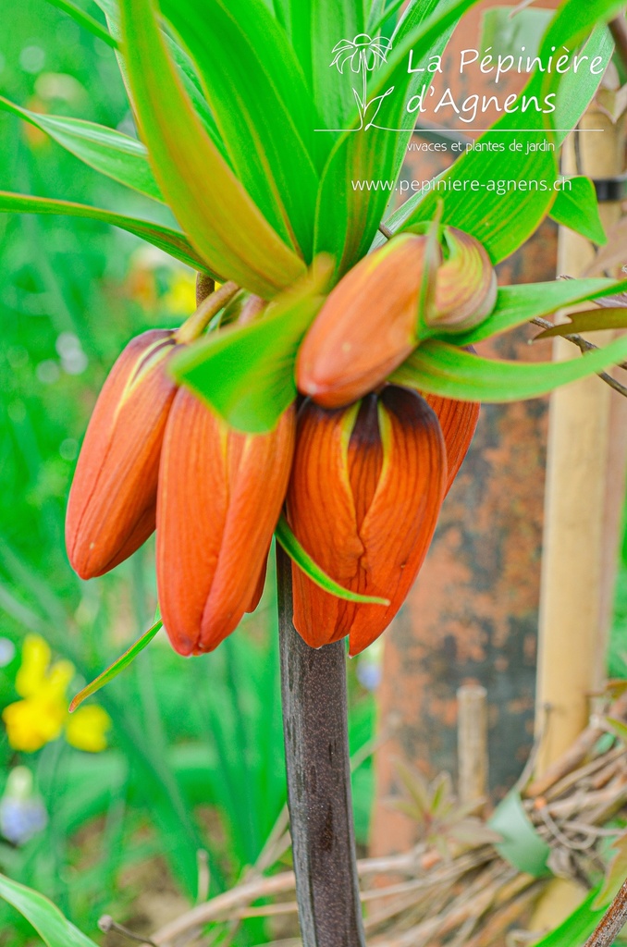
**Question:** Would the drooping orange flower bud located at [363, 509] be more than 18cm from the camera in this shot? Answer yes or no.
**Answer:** yes

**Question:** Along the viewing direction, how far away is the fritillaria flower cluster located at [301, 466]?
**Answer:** roughly 30.5cm

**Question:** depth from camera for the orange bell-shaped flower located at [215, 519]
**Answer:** roughly 30.0cm

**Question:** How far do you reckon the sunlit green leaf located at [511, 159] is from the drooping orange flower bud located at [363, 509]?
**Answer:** roughly 9.0cm

